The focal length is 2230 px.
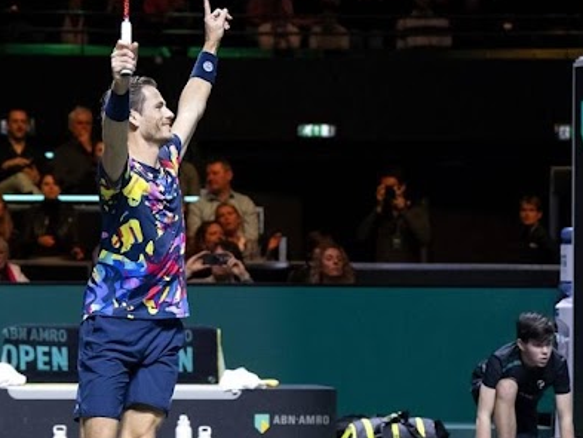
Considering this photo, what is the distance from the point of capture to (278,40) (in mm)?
22289

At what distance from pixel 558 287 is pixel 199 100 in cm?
715

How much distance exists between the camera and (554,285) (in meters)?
16.5

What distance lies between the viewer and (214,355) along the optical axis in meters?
15.7

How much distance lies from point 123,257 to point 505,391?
466cm

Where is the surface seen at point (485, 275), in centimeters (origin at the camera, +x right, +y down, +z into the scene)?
(145, 42, 1682)

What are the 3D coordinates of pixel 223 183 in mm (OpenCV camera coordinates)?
(-547, -285, 17921)

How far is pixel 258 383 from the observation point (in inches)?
619

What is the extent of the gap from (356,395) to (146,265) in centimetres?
724

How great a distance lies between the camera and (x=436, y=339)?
16.6 m

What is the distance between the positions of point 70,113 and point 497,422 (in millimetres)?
7877

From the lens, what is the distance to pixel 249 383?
617 inches

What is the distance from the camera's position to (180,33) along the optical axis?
2102 cm

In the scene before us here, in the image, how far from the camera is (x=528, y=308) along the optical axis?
16.5m

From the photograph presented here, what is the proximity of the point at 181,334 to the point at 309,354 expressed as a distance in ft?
22.6

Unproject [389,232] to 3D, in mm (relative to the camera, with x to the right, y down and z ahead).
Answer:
(835, 116, 19172)

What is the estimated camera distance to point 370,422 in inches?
604

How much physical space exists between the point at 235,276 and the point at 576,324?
3.16 meters
